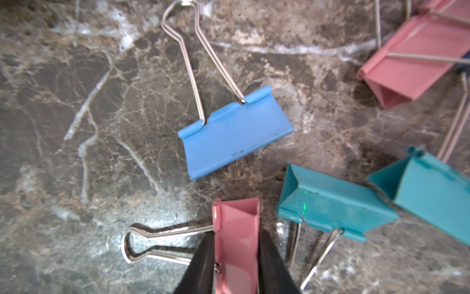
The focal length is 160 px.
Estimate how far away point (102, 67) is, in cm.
8.7
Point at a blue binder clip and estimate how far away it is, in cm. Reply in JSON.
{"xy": [240, 128], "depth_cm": 7.9}
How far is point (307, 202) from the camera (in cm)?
8.2
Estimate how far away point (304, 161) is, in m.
0.094
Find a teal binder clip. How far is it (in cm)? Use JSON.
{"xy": [420, 183], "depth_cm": 7.9}
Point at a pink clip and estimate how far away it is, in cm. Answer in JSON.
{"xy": [239, 261], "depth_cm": 7.9}
